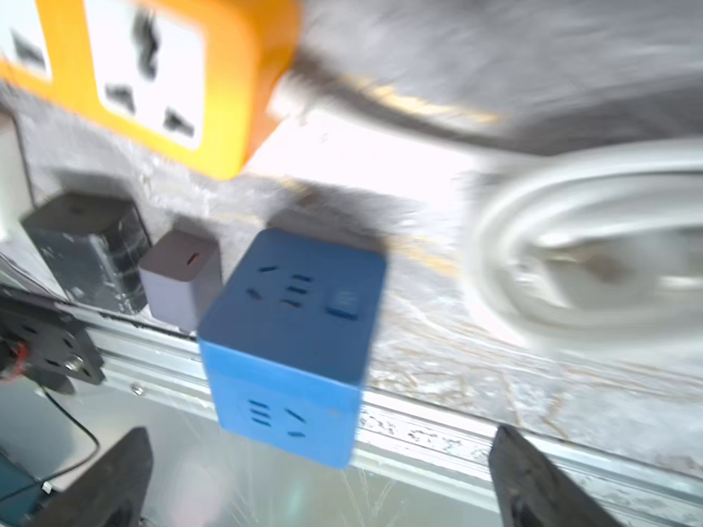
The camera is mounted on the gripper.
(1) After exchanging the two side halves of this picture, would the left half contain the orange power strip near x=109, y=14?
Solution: no
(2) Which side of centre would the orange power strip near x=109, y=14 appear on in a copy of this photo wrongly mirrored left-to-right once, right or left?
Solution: right
